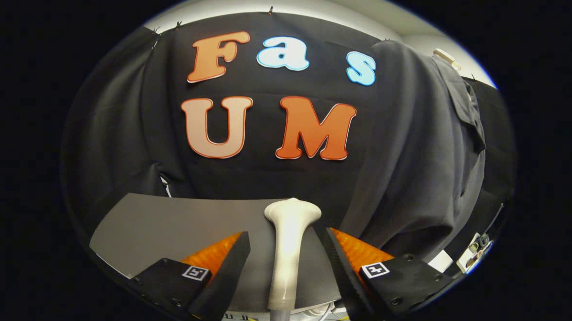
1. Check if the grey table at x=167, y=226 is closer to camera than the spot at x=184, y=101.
yes
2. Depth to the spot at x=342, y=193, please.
The spot at x=342, y=193 sits about 0.843 m away.
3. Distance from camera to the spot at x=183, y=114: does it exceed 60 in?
no
